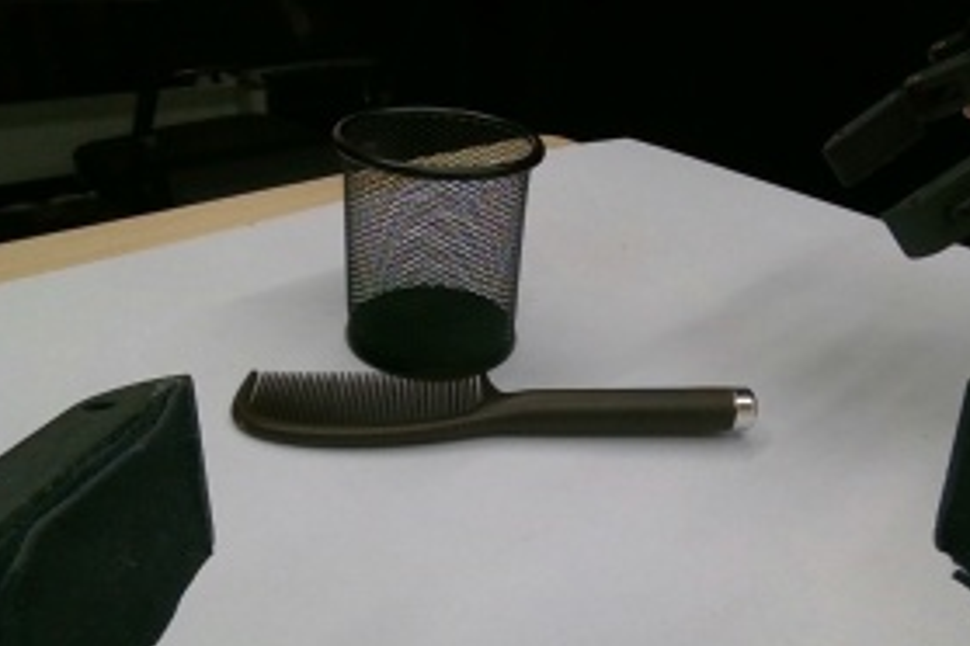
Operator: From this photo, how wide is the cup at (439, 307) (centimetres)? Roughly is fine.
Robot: 7
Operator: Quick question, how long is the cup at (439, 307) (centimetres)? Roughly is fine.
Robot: 13
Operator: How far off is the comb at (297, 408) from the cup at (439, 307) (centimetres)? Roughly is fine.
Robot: 7
